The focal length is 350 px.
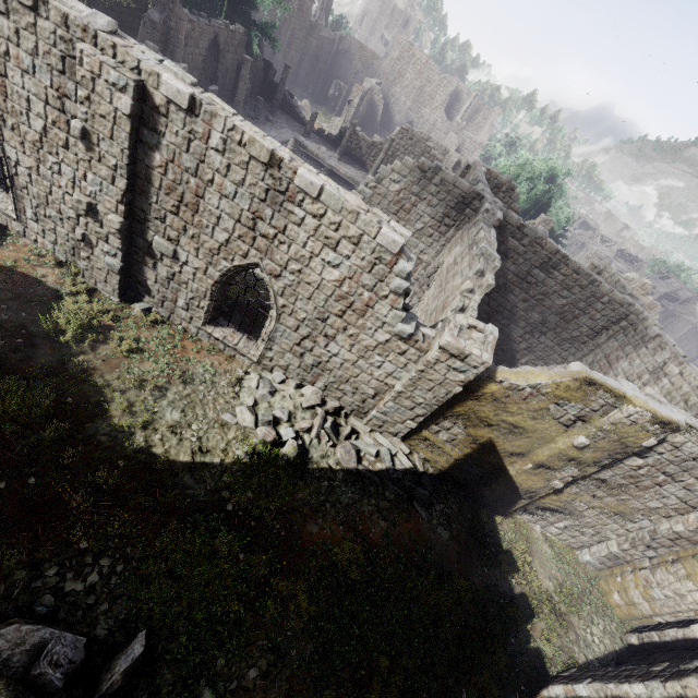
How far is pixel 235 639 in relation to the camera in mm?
6762

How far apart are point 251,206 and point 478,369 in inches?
273

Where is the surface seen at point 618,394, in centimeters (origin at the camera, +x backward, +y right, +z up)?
(-876, 677, -114)

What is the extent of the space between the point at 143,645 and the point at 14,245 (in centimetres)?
1163

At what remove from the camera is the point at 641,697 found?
7.17 metres

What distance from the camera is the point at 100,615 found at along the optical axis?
20.1 ft

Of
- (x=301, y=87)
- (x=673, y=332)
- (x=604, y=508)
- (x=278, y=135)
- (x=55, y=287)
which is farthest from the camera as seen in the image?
(x=673, y=332)

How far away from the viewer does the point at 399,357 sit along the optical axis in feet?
32.2

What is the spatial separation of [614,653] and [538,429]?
765 cm

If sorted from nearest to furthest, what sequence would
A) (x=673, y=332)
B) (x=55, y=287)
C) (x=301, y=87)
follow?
1. (x=55, y=287)
2. (x=301, y=87)
3. (x=673, y=332)

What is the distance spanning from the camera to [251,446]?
9.34 metres

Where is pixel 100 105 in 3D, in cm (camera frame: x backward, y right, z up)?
(-763, -542, 533)

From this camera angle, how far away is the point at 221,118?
24.4 feet

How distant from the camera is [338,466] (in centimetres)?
1061

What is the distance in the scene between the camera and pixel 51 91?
7.95 m

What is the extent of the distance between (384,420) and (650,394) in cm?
717

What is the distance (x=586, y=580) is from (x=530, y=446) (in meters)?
6.23

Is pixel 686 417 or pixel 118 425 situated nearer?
pixel 118 425

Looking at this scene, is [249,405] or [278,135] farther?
[278,135]

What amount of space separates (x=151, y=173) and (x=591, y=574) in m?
18.9

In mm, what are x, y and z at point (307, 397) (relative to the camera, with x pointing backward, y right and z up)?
(-10938, -1316, -1521)

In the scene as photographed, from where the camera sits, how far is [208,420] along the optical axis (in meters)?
9.66
